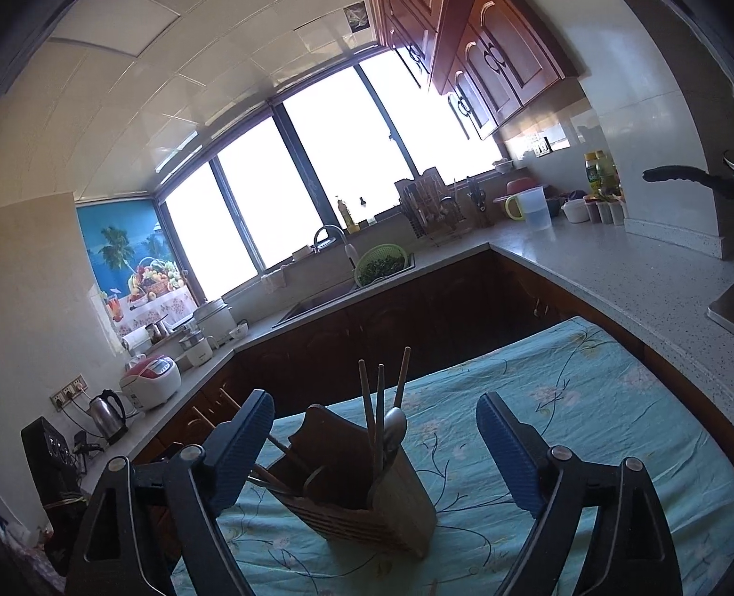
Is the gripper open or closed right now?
The gripper is open, with a wide gap between its two fingers.

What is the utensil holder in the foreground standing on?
A blue-green floral cloth

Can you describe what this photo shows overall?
This is a kitchen seen at a tilt, with a long counter running beneath bright windows and reddish-brown wooden cabinets. Appliances, bottles and other kitchen items are spread along the counter. In the foreground, a utensil holder stands on a surface covered with a blue-green floral cloth.

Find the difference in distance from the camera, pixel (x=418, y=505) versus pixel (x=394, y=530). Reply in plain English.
That's about 0.03 m.

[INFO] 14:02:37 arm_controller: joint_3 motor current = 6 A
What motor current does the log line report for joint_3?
The log line reports a motor current of 6 A for joint_3.

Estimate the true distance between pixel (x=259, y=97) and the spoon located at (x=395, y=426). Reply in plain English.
Looks like 2.22 m.

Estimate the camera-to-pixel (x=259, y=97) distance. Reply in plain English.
It's about 1.60 m away.

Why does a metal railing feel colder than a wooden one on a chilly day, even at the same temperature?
Metal conducts heat away from your hand faster than wood does.

